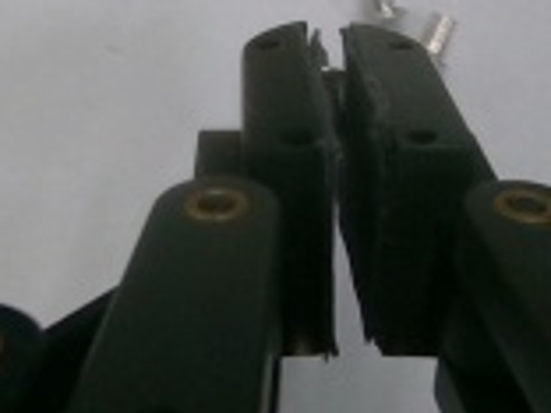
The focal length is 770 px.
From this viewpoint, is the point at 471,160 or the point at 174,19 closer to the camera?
the point at 471,160

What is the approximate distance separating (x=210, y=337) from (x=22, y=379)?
0.01 m

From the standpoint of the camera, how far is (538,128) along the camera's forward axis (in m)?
0.17

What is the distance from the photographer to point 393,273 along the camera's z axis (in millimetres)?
88

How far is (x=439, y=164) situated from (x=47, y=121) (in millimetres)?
93

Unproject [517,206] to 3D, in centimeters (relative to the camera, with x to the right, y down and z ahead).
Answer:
(2.5, 0.0, 7.9)

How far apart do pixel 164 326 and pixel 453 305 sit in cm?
3.8

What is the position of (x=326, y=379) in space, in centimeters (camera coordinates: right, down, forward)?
(1.0, 3.3, 15.1)

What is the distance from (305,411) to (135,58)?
0.08m

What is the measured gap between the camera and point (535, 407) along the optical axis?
64mm

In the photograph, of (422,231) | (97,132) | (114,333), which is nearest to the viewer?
(114,333)

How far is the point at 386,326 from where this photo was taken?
0.299ft

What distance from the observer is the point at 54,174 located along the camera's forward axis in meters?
0.15

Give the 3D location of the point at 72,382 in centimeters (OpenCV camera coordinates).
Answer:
(-1.8, 1.6, 7.0)

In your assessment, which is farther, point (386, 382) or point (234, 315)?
point (386, 382)

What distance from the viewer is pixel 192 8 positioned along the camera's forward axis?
6.21 inches

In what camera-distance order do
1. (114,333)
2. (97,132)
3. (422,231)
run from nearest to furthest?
(114,333) < (422,231) < (97,132)

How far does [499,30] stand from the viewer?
16.7 centimetres

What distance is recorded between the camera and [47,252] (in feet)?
0.48

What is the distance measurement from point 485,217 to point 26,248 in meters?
0.10

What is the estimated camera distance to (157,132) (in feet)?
0.50

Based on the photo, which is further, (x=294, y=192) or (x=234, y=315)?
(x=294, y=192)

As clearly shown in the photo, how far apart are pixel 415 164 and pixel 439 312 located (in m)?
0.02
